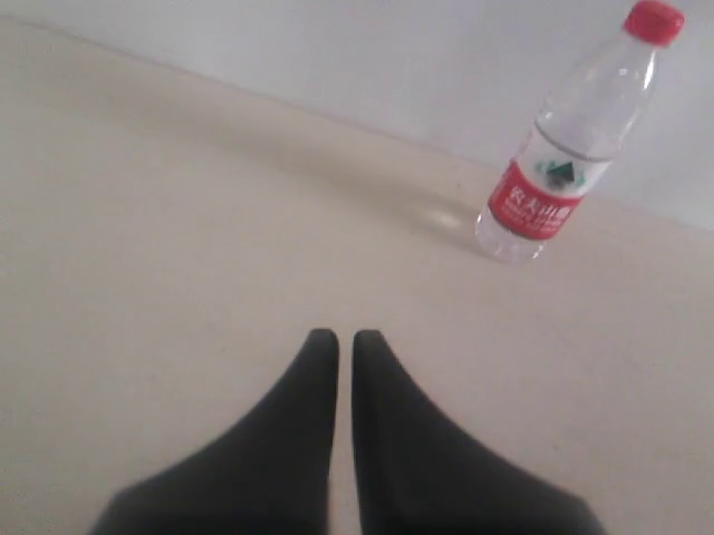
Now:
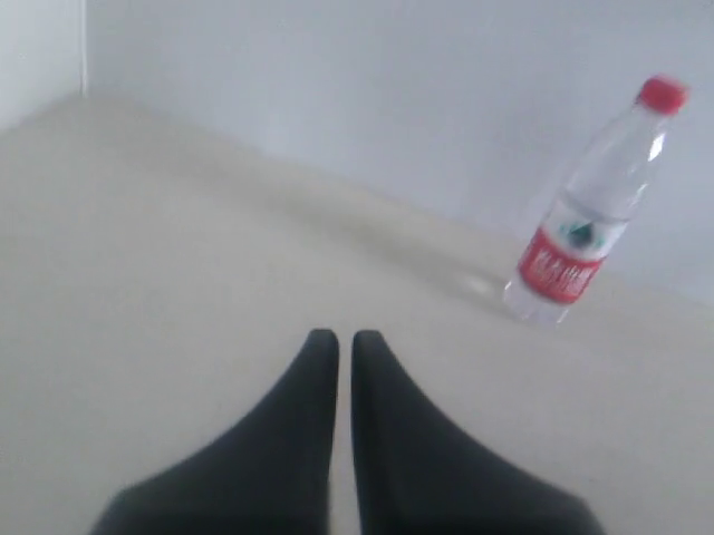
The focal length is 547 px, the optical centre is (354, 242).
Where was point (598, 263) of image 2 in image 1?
[579, 200]
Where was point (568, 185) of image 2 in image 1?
[548, 117]
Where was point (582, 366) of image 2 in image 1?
[553, 307]
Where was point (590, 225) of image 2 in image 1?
[571, 164]
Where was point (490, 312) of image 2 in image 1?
[459, 253]
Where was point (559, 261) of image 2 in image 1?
[535, 199]
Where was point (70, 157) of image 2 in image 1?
out of view
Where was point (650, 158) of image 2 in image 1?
[641, 91]
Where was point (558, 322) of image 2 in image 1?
[534, 257]
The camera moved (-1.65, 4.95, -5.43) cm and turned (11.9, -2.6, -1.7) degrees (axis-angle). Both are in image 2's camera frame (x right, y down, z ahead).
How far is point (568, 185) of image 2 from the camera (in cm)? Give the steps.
Match in image 1: (548, 117)
Lens distortion: small
Without the rotation = (548, 117) rotated by (-11.9, 2.6, 1.7) degrees = (573, 238)
Disparity in y = 238 - 185 = 53 px
Pixels from centre = 238 - 242 = -4 px
Depth = (focal length × move down - pixels from centre × move ahead) / disparity = (547 × 4.95 - (-4) × (-5.43)) / 53 = (2707.65 - 21.72) / 53 = 2685.93 / 53 = 50.7 cm
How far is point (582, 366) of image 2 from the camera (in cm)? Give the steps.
Match in image 1: (553, 307)
Lens distortion: small
Without the rotation = (553, 307) rotated by (-11.9, 2.6, 1.7) degrees = (589, 436)
Disparity in y = 436 - 366 = 70 px
Pixels from centre = 436 - 242 = 194 px
Depth = (focal length × move down - pixels from centre × move ahead) / disparity = (547 × 4.95 - 194 × (-5.43)) / 70 = (2707.65 - (-1053.42)) / 70 = 3761.07 / 70 = 53.7 cm
